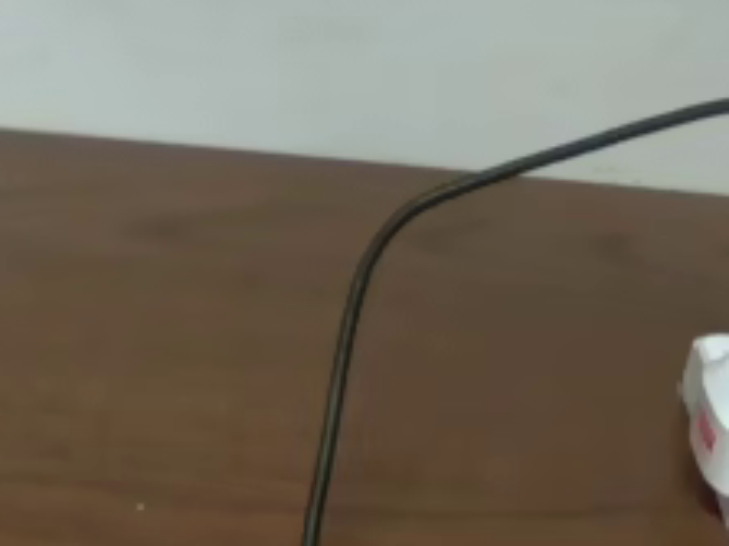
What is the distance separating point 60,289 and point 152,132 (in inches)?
6.91

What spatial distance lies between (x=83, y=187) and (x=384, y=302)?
7.23 inches

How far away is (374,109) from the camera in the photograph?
60.7cm

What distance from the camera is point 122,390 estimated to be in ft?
1.332

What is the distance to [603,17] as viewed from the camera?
1.878ft

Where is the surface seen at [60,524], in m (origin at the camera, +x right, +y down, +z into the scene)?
(-0.094, 0.079, 0.340)

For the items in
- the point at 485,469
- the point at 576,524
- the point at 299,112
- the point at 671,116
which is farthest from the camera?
the point at 299,112

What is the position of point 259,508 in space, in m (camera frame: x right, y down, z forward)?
(-0.033, 0.077, 0.350)

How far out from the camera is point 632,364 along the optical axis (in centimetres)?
43.2

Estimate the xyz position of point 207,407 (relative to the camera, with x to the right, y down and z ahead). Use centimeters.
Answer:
(-5.7, 5.0, 39.9)

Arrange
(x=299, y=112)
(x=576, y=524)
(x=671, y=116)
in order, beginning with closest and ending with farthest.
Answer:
1. (x=576, y=524)
2. (x=671, y=116)
3. (x=299, y=112)

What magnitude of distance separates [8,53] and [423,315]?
295 millimetres

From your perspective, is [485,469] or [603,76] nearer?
[485,469]

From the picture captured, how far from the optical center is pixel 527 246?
20.62 inches

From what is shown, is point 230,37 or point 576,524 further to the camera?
point 230,37

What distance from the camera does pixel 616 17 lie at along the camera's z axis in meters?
0.572

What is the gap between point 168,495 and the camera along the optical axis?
1.162ft

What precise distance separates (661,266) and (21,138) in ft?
1.165

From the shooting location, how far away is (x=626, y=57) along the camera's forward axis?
58.1 cm

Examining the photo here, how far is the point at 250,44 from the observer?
1.954 ft

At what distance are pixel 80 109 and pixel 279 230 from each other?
16.5 centimetres

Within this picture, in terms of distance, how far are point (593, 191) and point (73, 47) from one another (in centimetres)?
29.4
